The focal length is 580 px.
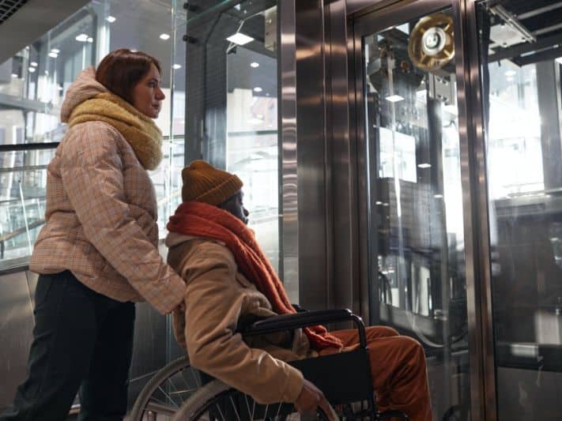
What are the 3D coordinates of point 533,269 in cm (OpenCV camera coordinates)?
(107, 25, 248)

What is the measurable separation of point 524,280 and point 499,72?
0.93 metres

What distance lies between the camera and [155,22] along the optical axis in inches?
197

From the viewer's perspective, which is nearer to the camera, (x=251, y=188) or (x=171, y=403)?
(x=171, y=403)

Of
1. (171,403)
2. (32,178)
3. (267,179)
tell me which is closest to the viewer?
(171,403)

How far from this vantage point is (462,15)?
2735 millimetres

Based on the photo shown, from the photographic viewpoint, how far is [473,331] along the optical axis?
8.39 feet

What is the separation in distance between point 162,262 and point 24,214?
3.78 meters

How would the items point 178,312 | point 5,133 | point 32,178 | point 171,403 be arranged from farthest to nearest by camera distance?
point 5,133
point 32,178
point 171,403
point 178,312

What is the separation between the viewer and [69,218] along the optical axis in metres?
1.68

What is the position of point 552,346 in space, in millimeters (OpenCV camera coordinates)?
(1119, 561, 2406)

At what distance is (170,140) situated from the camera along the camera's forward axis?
3.27 metres

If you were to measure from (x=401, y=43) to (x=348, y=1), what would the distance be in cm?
40

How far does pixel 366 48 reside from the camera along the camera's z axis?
3149 millimetres

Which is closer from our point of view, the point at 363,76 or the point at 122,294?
the point at 122,294

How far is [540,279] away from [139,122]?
69.1 inches

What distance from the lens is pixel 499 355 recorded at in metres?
2.52

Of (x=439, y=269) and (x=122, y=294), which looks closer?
(x=122, y=294)

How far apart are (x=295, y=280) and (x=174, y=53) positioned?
1.52 metres

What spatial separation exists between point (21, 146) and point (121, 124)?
194 centimetres

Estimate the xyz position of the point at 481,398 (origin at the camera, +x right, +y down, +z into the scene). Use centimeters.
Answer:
(87, 82, 253)

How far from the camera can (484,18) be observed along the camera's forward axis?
269cm

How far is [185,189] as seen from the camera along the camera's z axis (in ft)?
6.08
